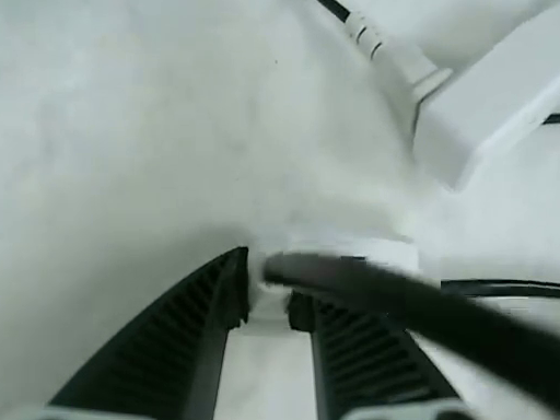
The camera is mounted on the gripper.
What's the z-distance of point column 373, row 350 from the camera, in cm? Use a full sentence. The depth of point column 373, row 350 is 9.6 centimetres.
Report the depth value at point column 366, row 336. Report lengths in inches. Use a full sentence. Point column 366, row 336 has a depth from the camera of 4.0 inches.
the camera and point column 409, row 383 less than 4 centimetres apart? No
